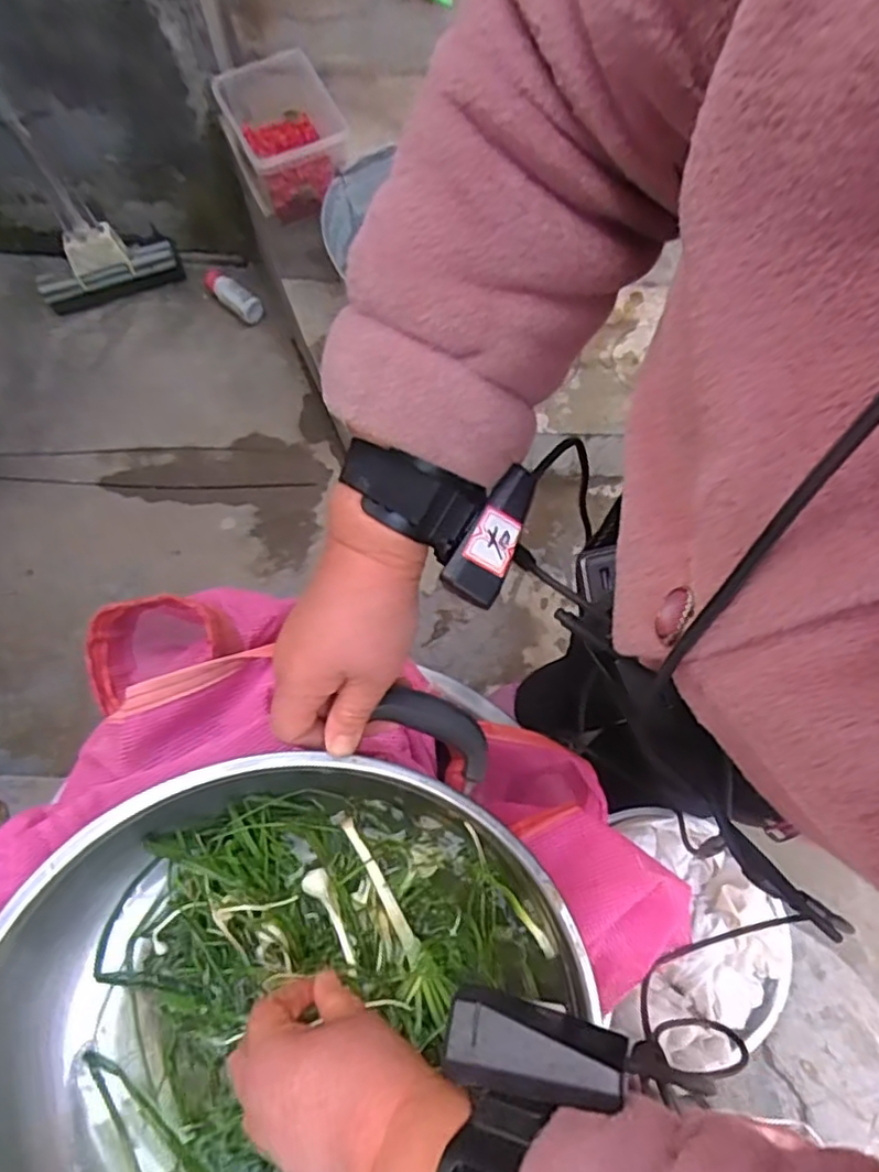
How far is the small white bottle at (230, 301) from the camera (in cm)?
141.3
